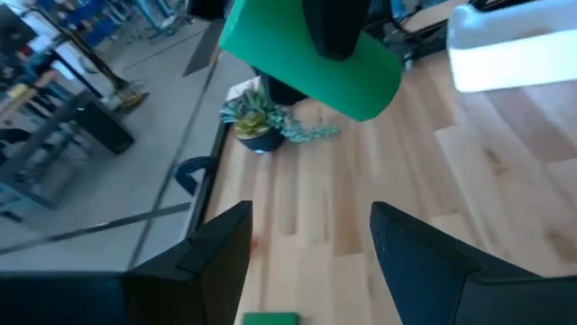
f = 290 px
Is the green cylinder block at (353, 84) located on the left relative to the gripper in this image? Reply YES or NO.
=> NO
